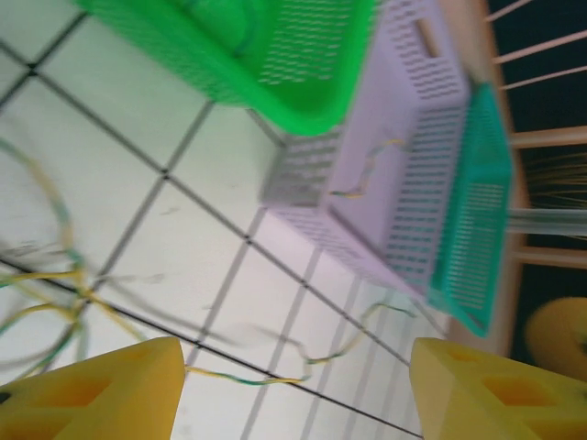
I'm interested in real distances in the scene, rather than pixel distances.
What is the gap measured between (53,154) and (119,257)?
0.077m

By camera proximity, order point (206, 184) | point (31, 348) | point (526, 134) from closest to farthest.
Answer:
1. point (31, 348)
2. point (206, 184)
3. point (526, 134)

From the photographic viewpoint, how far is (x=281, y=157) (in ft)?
1.156

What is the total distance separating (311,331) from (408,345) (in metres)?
0.288

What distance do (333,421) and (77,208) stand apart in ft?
1.294

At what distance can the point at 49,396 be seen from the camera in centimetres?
6.6

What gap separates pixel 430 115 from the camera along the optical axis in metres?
0.569

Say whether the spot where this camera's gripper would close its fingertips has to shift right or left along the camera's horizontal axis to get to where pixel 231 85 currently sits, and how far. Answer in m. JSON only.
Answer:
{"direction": "left", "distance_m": 0.034}

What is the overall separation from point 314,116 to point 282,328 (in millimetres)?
223

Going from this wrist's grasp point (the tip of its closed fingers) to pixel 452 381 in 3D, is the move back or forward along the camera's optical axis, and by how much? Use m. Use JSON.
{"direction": "back", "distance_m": 0.023}

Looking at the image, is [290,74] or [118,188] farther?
[290,74]

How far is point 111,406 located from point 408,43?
0.544m

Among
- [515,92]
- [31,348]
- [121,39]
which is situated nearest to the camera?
[31,348]

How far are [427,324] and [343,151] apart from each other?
0.420 m

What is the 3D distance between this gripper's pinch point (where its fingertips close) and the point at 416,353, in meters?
0.030

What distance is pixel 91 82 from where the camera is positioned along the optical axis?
23.0 centimetres

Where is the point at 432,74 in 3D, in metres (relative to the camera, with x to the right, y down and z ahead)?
(0.206, -0.216, 0.528)

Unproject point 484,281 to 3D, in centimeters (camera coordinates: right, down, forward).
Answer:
(34.3, 10.6, 64.1)

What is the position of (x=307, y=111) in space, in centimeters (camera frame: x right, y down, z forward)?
(1.1, -7.8, 25.5)

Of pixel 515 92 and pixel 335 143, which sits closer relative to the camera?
pixel 335 143

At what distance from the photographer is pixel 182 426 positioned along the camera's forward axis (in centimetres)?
29.0

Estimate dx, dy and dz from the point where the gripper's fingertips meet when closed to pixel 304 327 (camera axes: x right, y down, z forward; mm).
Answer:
(12, 83, 310)

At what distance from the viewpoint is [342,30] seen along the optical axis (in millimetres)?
290

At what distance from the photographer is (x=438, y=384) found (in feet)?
0.255

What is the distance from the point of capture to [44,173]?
214 millimetres

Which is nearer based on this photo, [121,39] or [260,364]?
[121,39]

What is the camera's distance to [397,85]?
54.0cm
